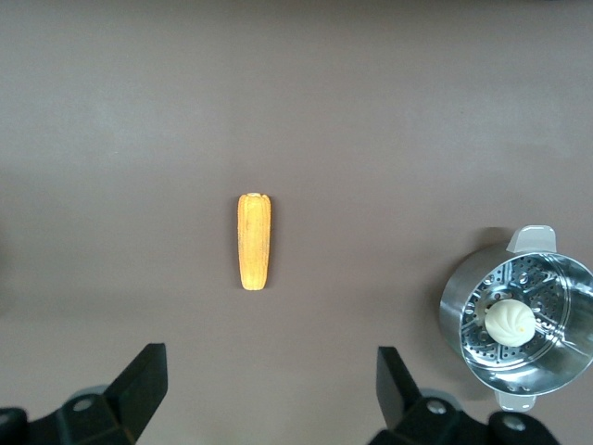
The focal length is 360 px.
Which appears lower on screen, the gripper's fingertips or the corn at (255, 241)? In the image, the gripper's fingertips appear lower than the corn at (255, 241).
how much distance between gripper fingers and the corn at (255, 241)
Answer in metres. Around 0.395 metres, I'd say.
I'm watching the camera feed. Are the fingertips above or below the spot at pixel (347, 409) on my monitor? The fingertips appear above the spot at pixel (347, 409) in the photo.
